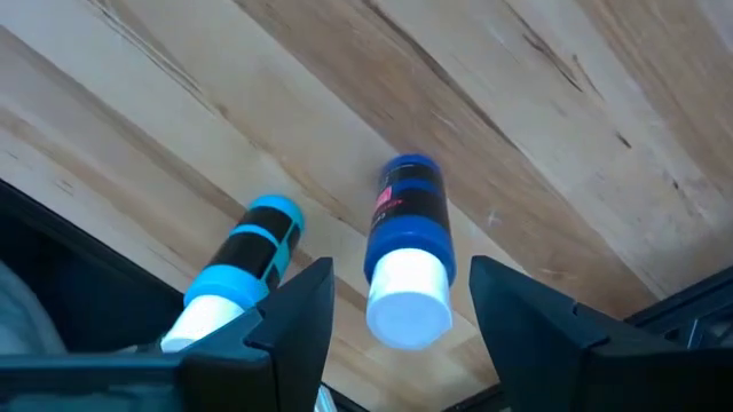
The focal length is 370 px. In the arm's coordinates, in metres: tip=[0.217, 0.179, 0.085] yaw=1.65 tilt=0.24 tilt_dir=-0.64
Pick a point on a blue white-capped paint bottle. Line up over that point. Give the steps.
Blue white-capped paint bottle: at (410, 261)
Going straight down, the gripper lands at: (413, 234)
Error right in the image: about 0.001 m
Error up in the image: about -0.004 m
Image right, in the arm's axes = (cos(yaw), sin(yaw)) = (cos(1.65), sin(1.65)) = (-0.079, 0.997)
Image up, in the arm's axes = (-sin(yaw), cos(yaw)) = (-0.997, -0.079)
Move = error right * image right + error up * image up = 0.001 * (-0.079, 0.997) + (-0.004) * (-0.997, -0.079) = (0.004, 0.001) m
New position = tip + move = (0.217, 0.179) + (0.004, 0.001) = (0.221, 0.180) m
Length of the move = sqrt(0.004^2 + 0.001^2) = 0.004 m
Already lined up (within 0.02 m)? 0.004 < 0.02, so yes
